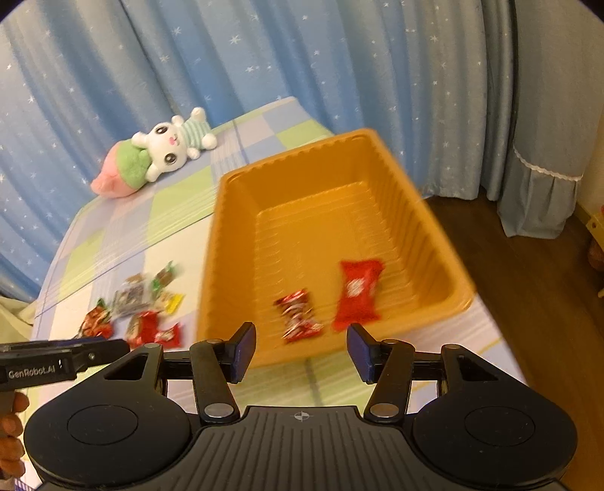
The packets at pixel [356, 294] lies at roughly 24.0 centimetres from the camera.
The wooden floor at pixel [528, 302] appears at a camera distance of 85.8 centimetres.
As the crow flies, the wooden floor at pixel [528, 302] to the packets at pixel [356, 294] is 107.5 centimetres.
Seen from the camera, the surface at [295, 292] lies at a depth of 29.6 centimetres.
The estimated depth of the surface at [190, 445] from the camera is 4.5 centimetres.
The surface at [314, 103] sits 83.3 centimetres from the camera.
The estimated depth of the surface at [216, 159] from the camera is 55.5 centimetres.
